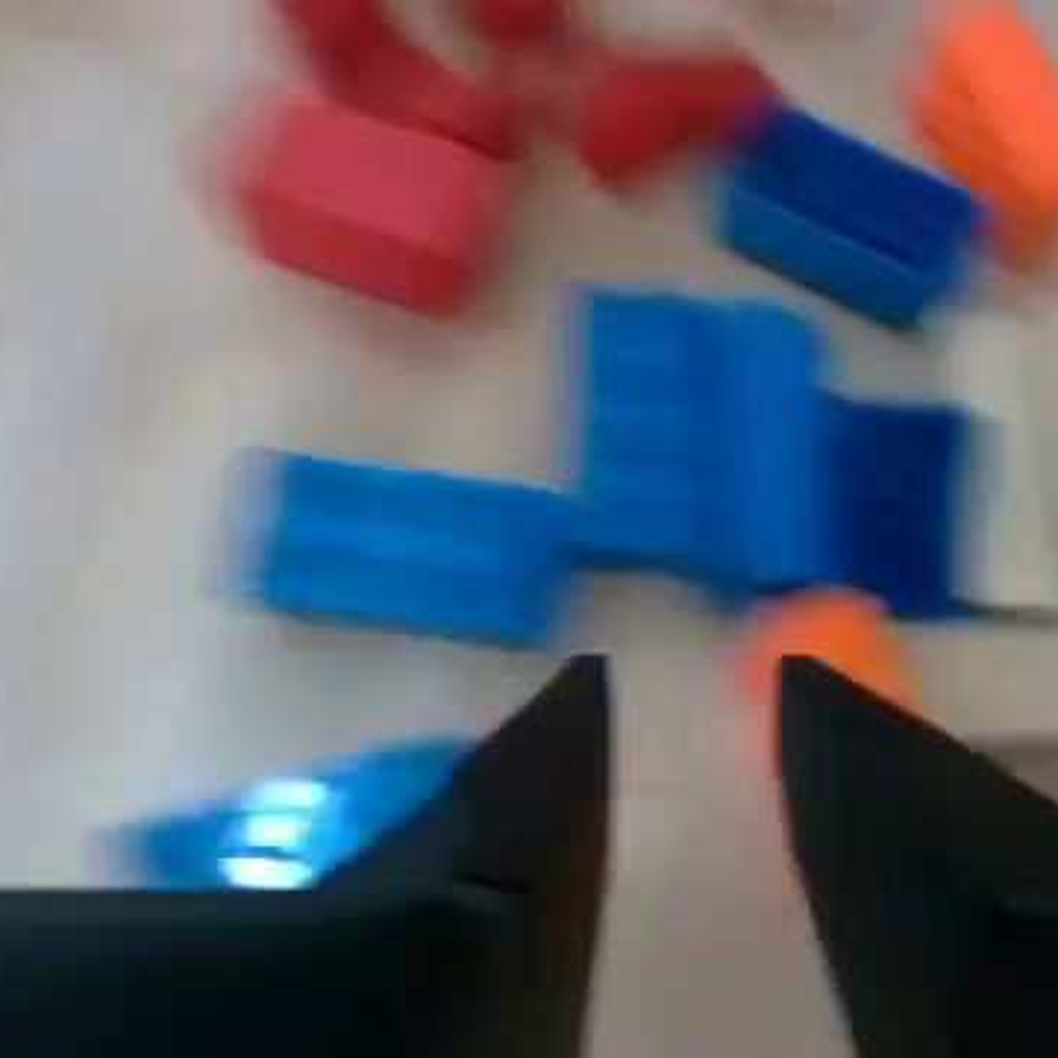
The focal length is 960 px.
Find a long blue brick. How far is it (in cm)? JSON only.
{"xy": [404, 551], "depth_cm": 19.2}
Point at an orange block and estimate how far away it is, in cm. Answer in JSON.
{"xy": [830, 636], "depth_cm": 18.7}
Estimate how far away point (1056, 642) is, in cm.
22.0
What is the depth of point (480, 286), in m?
0.233
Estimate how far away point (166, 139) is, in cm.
23.8
